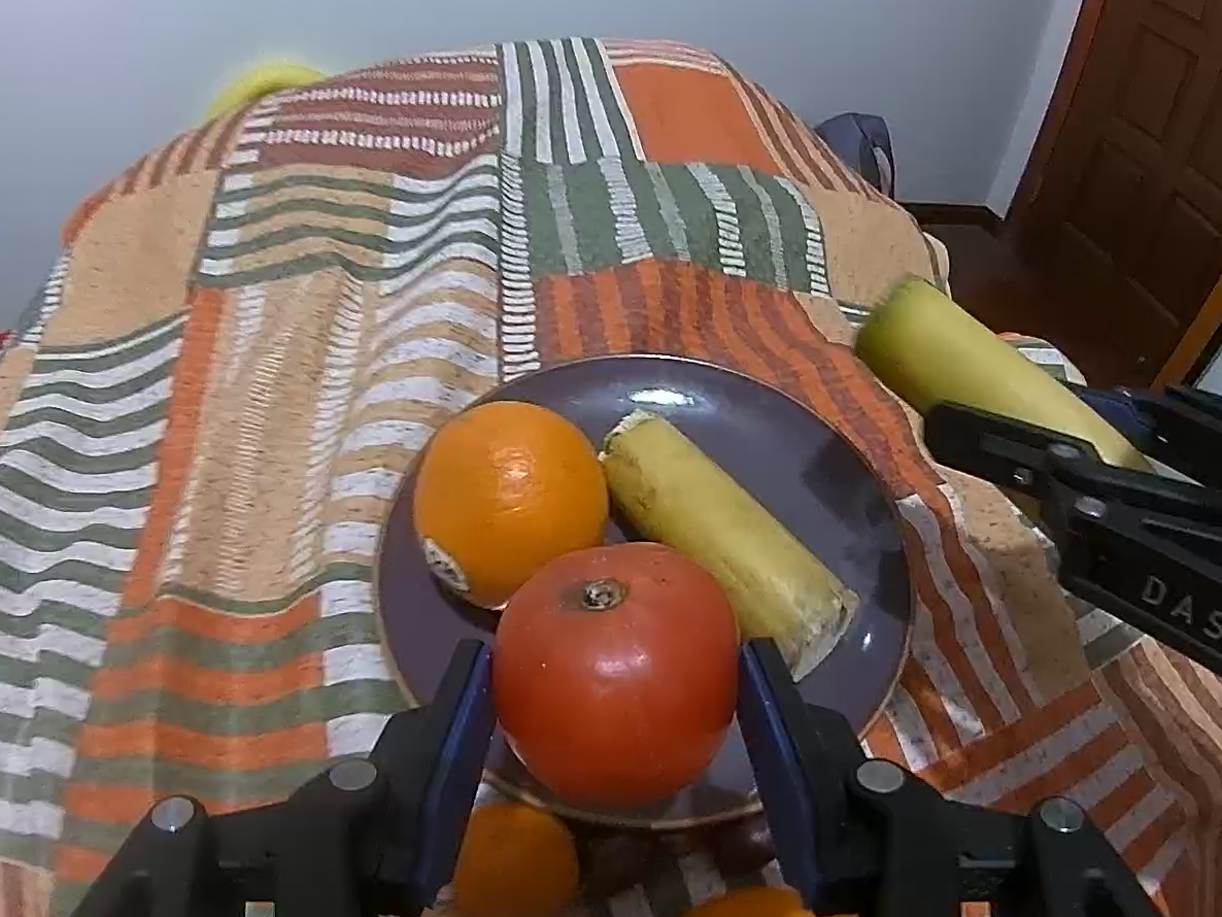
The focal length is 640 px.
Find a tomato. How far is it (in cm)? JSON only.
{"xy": [615, 658], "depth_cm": 9.7}
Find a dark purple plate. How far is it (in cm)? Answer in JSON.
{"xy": [810, 477], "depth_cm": 24.3}
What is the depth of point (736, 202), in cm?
37.2
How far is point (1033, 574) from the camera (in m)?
0.227
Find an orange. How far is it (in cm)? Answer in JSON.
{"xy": [512, 486], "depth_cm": 17.9}
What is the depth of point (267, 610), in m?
0.210
